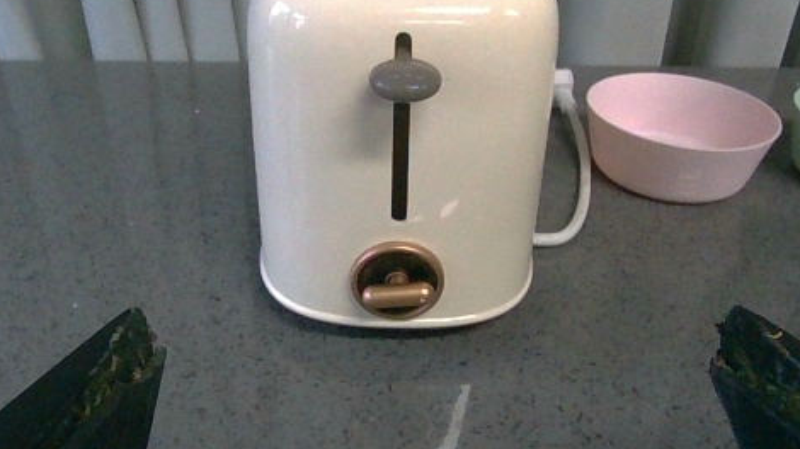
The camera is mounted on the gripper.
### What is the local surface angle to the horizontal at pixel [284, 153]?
Approximately 88 degrees.

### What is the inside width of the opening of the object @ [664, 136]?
Approximately 11 cm.

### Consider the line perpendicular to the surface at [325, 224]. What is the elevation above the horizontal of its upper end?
Approximately 1 degree.

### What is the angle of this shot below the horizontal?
Approximately 34 degrees.

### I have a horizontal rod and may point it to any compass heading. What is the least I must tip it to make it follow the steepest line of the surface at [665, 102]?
Approximately 72 degrees.

